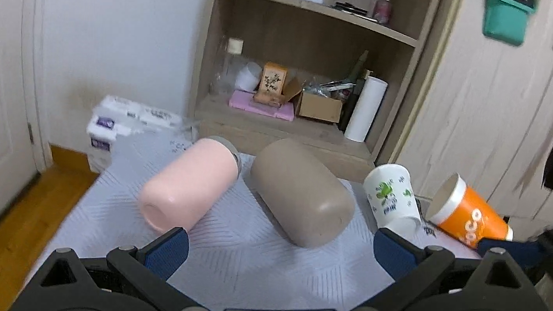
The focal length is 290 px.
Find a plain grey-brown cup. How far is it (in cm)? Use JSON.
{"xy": [310, 203], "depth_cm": 26.8}
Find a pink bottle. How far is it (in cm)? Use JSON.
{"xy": [180, 194], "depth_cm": 24.4}
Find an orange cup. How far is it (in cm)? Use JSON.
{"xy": [455, 209], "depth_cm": 34.2}
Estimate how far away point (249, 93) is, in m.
0.839
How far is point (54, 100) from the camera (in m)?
1.017
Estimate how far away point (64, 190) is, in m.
1.104
